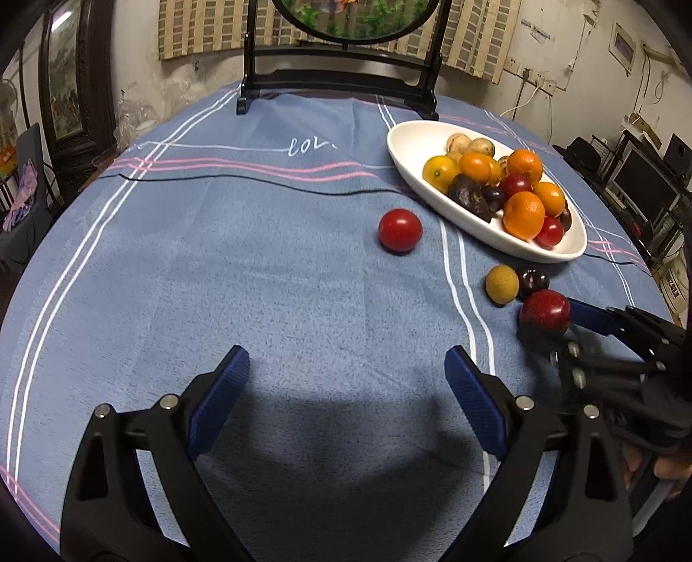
Judging by eye, the point at (266, 158) is 25 centimetres from the camera.
Ranking the point at (369, 116) and the point at (504, 304) by depth, the farther comes out as the point at (369, 116).
The 3D distance between the point at (369, 116) and the point at (224, 289) comes to 36 centimetres.
The z-distance from the camera to the point at (256, 141) is 27 centimetres.
The estimated depth of the point at (224, 289) from the camera is 15 centimetres.
Of the point at (277, 296) and the point at (294, 365), the more remote from the camera is the point at (277, 296).
